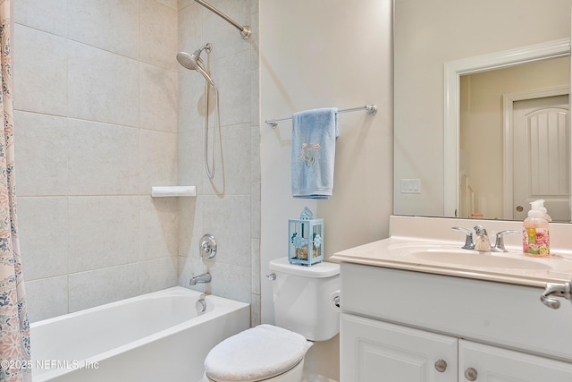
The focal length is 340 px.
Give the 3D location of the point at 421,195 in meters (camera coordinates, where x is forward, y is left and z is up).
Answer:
(1.48, -0.59, -0.02)

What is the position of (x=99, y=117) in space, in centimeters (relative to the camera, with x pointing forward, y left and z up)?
(200, 110, 43)

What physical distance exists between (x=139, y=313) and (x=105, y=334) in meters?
0.21

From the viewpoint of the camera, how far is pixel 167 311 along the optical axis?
2166mm

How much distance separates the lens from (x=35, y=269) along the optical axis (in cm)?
173

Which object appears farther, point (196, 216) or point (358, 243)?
point (196, 216)

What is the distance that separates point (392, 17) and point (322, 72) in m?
0.40

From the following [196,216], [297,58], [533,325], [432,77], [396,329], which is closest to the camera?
[533,325]

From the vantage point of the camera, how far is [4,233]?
878mm

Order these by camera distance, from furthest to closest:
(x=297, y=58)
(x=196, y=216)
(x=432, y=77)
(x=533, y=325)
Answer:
(x=196, y=216)
(x=297, y=58)
(x=432, y=77)
(x=533, y=325)

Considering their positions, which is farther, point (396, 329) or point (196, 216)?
point (196, 216)

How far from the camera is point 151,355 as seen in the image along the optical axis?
1.50m

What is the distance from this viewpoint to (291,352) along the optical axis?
1.40 metres

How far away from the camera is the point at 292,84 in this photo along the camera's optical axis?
186 cm

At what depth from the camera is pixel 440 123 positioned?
1449mm

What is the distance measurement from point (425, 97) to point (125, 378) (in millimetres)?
1743

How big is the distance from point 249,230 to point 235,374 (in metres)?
0.91

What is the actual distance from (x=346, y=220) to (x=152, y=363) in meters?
1.10

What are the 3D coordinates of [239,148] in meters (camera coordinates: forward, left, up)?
(2.09, 0.29, 0.26)

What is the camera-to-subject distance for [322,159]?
1.60 meters

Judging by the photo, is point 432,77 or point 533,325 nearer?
point 533,325

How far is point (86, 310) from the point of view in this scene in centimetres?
189

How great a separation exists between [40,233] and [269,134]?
131 centimetres
